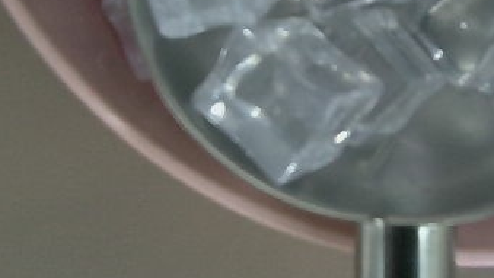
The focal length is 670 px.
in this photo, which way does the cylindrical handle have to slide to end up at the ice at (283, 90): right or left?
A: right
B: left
B

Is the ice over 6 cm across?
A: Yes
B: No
B

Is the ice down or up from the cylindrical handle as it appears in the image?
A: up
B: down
A

